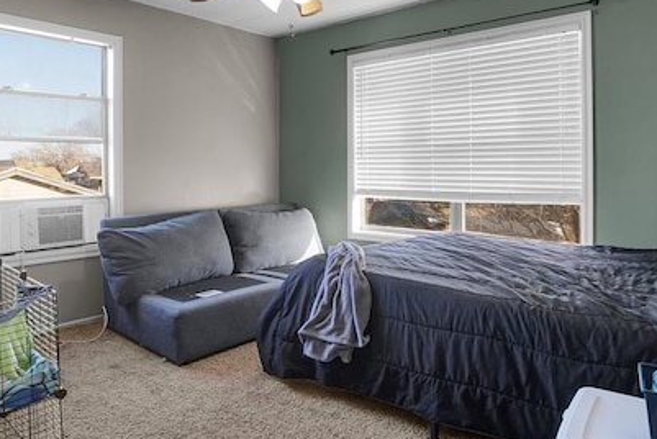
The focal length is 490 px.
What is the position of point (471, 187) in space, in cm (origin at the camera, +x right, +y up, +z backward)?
(113, 27, -401)

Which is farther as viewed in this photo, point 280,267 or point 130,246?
point 280,267

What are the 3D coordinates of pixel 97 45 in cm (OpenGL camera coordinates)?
(-186, 140, -369)

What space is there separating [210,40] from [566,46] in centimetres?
299

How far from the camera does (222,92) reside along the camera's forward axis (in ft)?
15.0

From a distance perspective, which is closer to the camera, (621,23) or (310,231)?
(621,23)

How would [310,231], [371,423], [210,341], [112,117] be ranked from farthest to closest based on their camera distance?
[310,231] > [112,117] > [210,341] > [371,423]

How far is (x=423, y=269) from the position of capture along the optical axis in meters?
2.62

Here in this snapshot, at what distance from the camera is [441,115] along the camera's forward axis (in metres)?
4.10

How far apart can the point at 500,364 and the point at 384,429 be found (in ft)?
2.18

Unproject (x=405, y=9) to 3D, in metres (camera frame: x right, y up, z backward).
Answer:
(0.67, 1.86, -4.18)

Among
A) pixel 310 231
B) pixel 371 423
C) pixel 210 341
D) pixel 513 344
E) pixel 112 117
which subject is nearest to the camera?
pixel 513 344

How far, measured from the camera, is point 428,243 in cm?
328

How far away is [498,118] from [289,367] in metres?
2.44

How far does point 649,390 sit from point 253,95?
4278mm

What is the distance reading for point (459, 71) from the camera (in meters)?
3.95

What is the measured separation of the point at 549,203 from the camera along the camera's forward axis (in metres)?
3.69

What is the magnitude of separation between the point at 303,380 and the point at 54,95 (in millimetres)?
2740

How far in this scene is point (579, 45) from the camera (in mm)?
3425

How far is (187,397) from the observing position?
269cm

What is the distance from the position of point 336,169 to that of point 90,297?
7.98 feet

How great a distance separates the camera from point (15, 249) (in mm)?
3335

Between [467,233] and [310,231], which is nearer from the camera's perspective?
[467,233]
